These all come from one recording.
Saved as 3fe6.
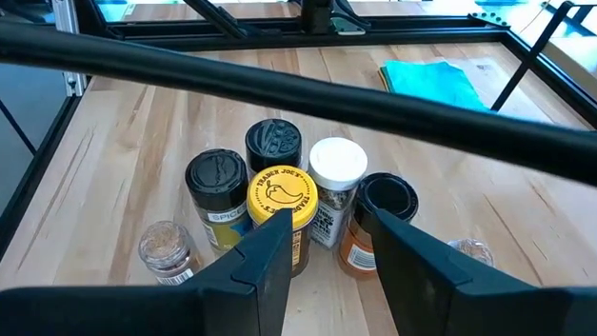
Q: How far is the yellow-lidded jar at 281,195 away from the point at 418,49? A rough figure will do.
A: 48 cm
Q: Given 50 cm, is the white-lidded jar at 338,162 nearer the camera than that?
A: yes
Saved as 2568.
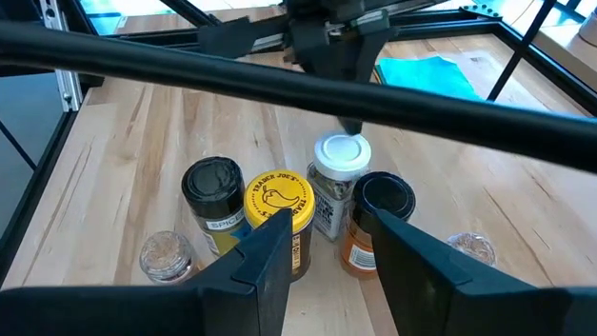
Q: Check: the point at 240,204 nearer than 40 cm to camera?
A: yes
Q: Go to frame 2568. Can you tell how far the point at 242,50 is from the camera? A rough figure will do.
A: 18 cm
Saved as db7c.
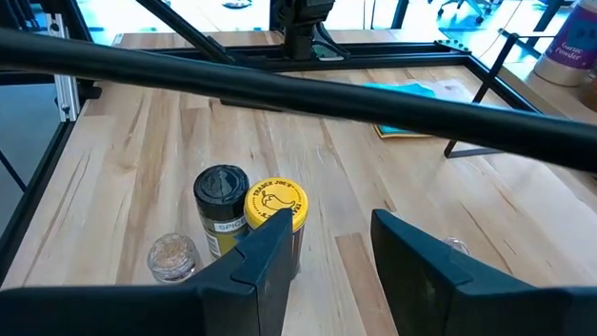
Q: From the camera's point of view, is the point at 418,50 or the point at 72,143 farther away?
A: the point at 418,50
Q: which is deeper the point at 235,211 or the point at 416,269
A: the point at 235,211
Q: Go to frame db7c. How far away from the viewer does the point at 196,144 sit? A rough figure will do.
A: 43 cm
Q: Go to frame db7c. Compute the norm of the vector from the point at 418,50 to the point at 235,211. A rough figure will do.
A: 61 cm
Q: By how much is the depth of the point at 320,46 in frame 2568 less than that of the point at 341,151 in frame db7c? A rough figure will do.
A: 25 cm
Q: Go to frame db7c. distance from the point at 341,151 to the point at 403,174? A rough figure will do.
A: 9 cm
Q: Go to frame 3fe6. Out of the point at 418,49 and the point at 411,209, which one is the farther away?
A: the point at 418,49
